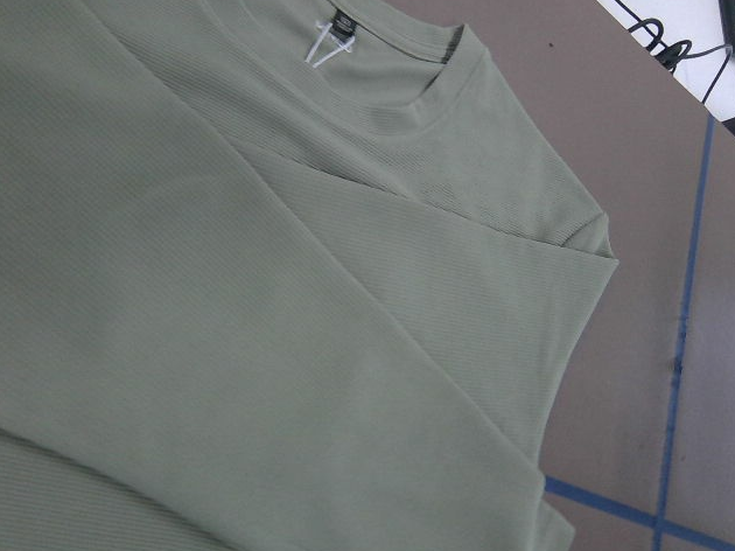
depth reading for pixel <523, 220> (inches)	15.3
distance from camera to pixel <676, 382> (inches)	17.9
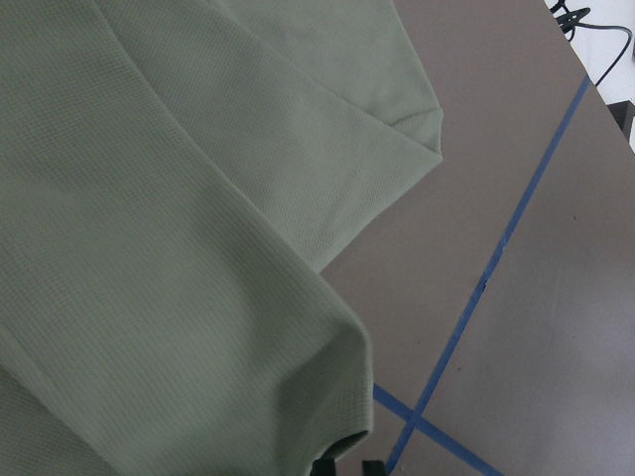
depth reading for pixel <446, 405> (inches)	15.2
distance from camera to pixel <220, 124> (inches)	10.9
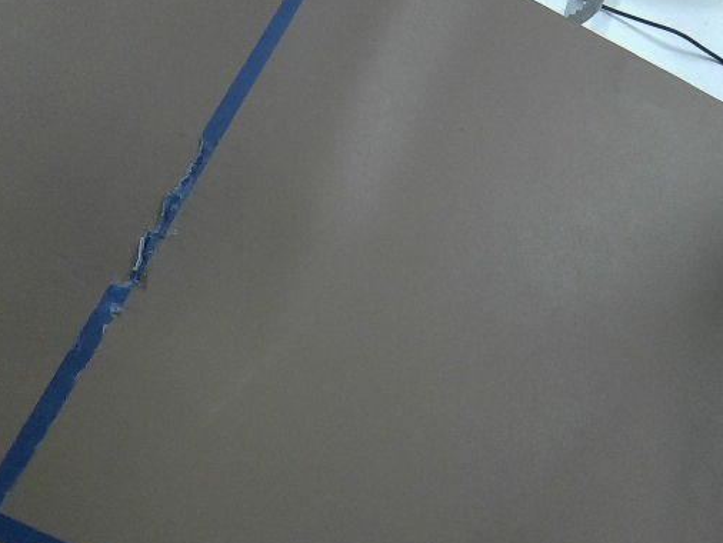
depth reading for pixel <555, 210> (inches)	15.3
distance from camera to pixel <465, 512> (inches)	12.5
